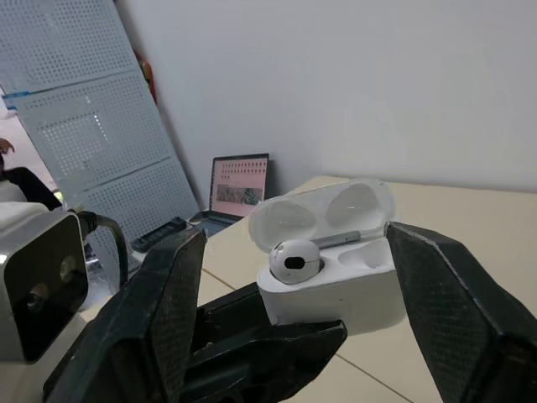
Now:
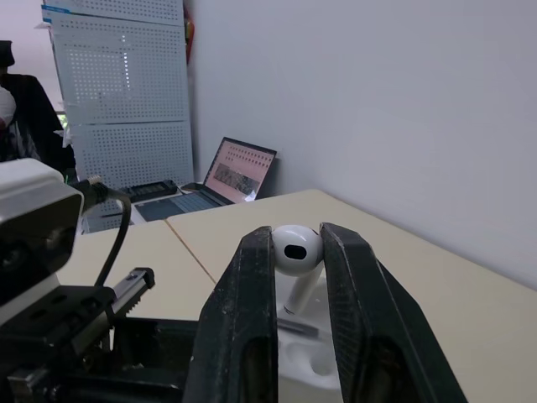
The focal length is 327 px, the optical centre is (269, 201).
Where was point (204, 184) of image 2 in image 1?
[210, 209]
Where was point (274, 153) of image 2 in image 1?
[267, 155]
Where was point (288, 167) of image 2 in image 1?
[284, 164]
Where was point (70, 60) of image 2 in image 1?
[45, 137]
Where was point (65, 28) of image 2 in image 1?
[30, 110]
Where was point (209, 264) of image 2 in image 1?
[239, 283]
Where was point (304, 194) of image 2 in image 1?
[309, 184]
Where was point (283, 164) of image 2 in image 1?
[278, 163]
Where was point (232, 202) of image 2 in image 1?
[242, 217]
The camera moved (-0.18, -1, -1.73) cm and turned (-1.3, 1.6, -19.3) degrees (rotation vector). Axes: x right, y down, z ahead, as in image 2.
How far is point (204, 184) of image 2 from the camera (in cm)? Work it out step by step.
In image 1: (210, 209)
Lens distortion: small
Corrected for the turn = (210, 209) rotated by (1.3, -1.6, 19.3) degrees = (203, 180)
Parallax in y = 180 - 184 = -4 px, too small to triangulate
Depth by eye: about 111.4 cm
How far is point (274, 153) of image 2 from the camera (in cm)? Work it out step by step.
In image 1: (267, 155)
Lens distortion: small
Corrected for the turn = (267, 155) rotated by (1.3, -1.6, 19.3) degrees = (275, 148)
Parallax in y = 148 - 153 = -5 px, too small to triangulate
Depth by eye: about 90.7 cm
